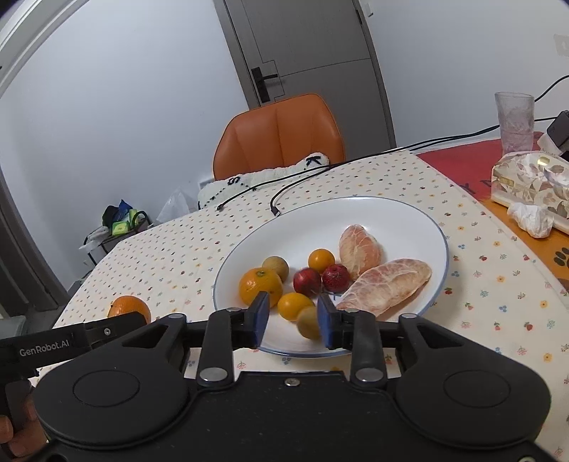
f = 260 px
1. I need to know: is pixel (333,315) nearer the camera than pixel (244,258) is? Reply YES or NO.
YES.
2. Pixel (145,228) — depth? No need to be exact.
68 in.
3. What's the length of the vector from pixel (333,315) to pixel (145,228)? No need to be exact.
77 in.
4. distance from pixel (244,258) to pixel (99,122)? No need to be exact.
77 in.
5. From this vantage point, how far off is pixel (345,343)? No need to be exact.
4 in.
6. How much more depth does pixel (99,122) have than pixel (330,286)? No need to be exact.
47 in.
